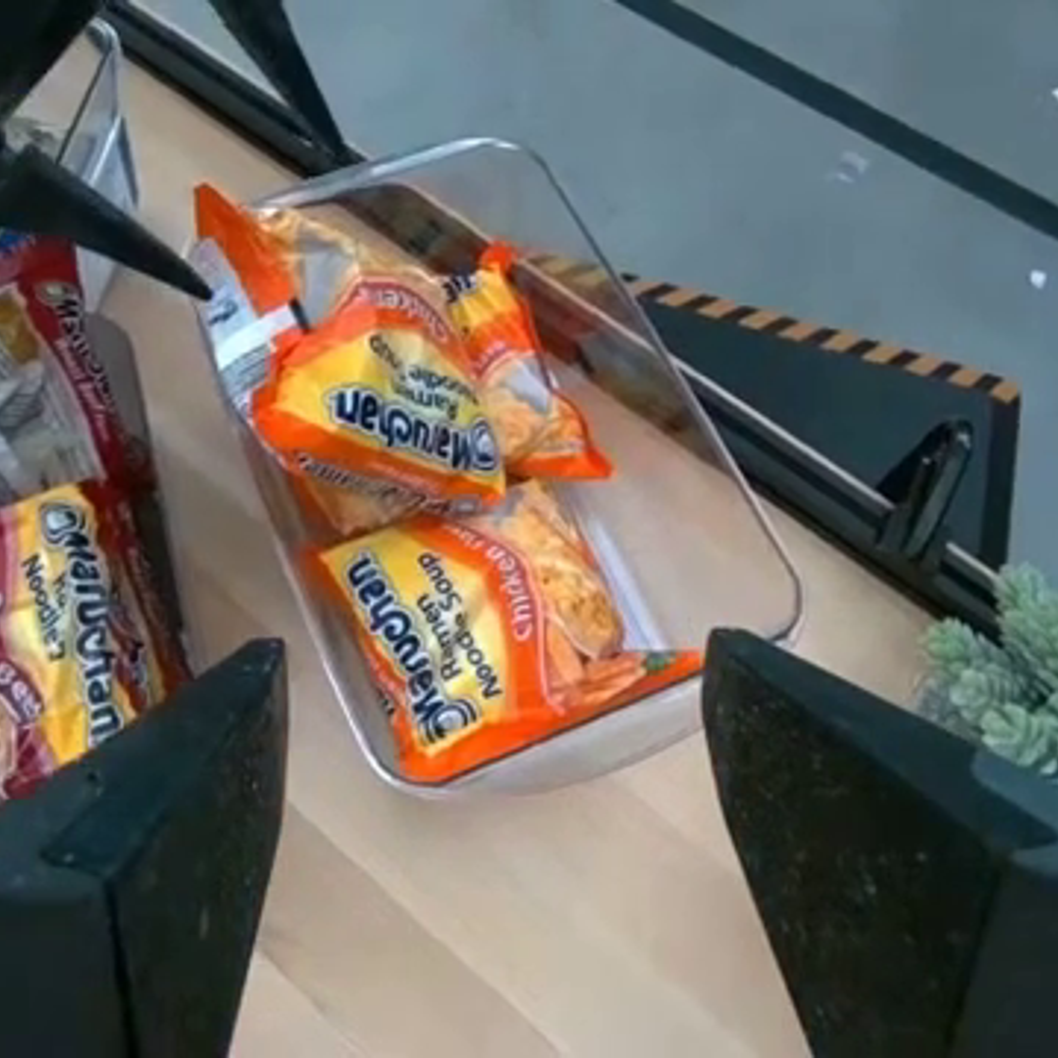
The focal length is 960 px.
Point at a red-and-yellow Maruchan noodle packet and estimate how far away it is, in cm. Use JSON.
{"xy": [474, 601], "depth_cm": 37.3}
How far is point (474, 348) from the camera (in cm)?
42.2
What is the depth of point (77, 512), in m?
0.357
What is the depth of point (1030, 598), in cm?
32.4
